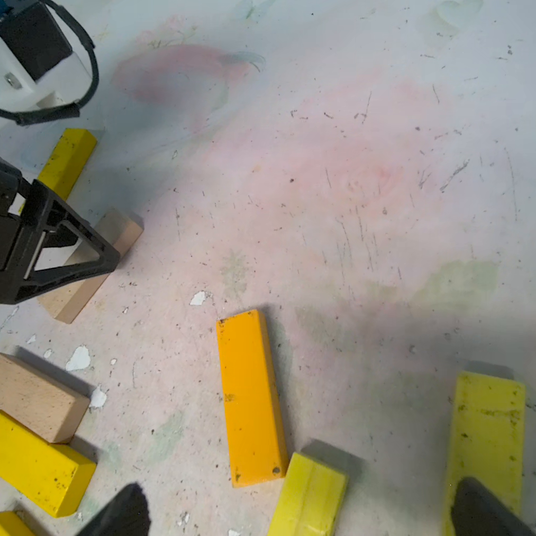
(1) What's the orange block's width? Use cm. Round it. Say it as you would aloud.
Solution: three centimetres
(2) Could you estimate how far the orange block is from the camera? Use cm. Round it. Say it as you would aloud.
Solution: twenty centimetres
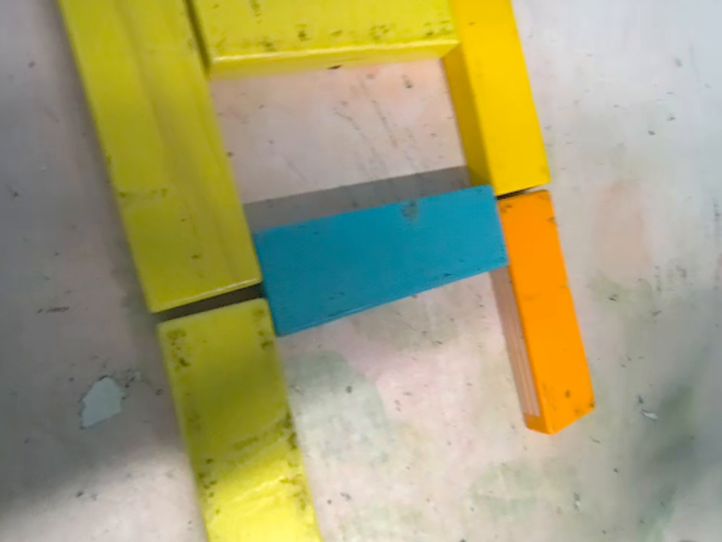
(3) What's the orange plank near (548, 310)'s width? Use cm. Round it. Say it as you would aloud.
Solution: three centimetres
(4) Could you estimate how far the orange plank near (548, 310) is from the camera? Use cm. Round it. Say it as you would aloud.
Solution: twenty centimetres
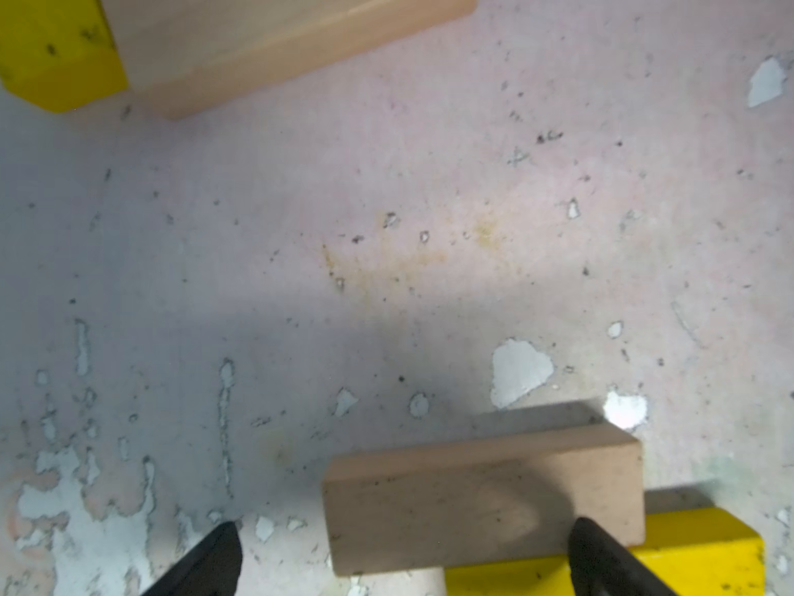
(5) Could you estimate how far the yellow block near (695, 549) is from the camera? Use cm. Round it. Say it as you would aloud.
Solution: ten centimetres
